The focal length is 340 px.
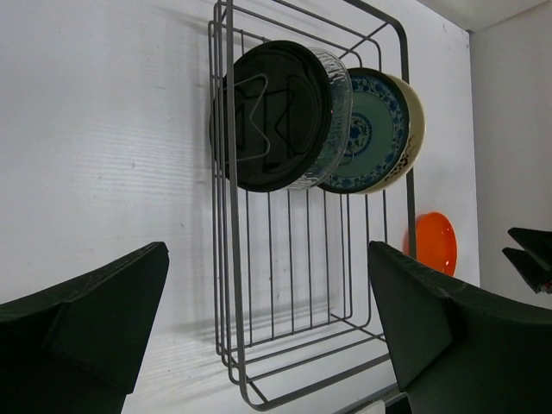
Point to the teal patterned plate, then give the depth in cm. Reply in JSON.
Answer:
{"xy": [366, 129], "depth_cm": 40.6}

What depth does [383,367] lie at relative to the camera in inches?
21.74

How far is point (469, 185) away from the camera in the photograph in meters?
0.74

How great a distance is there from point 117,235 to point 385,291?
28.1 centimetres

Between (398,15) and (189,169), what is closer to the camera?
(189,169)

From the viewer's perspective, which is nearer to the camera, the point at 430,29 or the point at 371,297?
the point at 371,297

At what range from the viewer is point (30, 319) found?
0.229 feet

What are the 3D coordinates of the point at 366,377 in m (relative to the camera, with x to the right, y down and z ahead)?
(0.140, 0.261, 0.528)

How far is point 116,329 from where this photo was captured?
4.13 inches

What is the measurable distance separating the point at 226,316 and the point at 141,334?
10.71 inches

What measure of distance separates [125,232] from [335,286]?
297 millimetres

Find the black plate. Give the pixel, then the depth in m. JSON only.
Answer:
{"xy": [272, 116], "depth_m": 0.331}

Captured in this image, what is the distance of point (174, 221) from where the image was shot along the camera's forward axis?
36.0 cm

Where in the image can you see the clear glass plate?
(338, 86)

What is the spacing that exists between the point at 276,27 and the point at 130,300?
1.412ft

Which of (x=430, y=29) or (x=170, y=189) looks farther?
(x=430, y=29)

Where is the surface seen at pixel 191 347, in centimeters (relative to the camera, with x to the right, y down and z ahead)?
(-9.5, 14.8, 36.6)

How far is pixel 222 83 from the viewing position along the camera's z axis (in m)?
0.37

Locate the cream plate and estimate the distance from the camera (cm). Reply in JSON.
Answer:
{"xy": [414, 107], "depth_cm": 38.0}

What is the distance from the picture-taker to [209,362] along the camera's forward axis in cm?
37.7

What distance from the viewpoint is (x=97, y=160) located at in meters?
0.32
